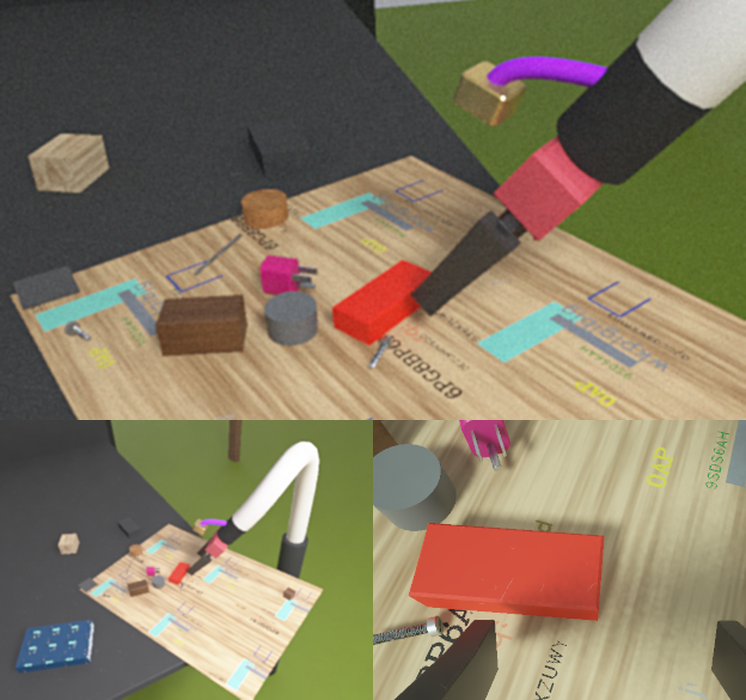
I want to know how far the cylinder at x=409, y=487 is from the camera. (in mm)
I'd estimate 181 mm.
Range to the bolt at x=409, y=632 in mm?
The bolt at x=409, y=632 sits about 168 mm away.
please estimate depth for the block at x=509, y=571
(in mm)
Around 159 mm.
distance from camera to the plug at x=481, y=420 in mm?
The camera is 187 mm from the plug at x=481, y=420.
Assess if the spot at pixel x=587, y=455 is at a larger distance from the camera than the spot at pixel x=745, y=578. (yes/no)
yes
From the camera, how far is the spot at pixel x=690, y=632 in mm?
The camera is 163 mm from the spot at pixel x=690, y=632.
